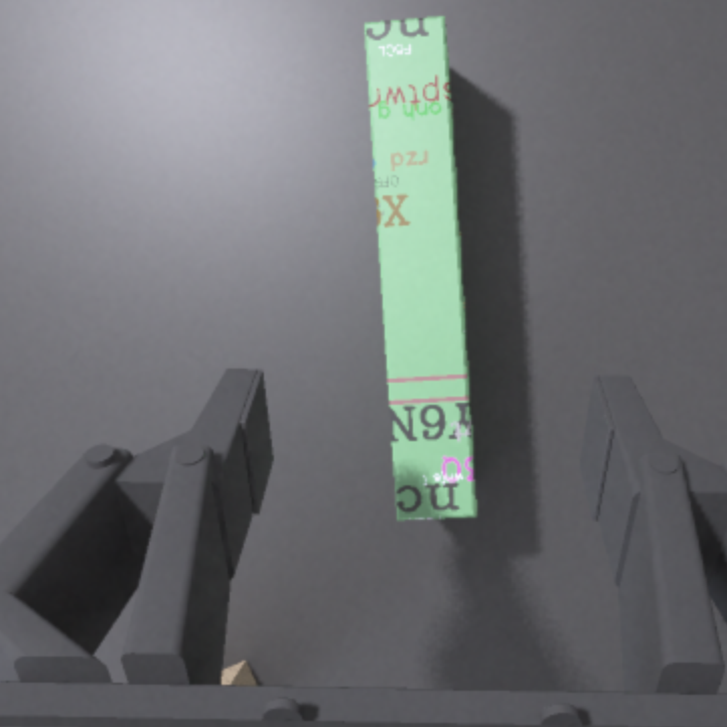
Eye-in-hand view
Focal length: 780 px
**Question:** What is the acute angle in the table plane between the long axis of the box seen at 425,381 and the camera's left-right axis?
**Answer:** around 86°

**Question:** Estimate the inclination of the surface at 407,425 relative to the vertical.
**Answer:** around 90°

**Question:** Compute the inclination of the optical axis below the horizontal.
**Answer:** around 81°

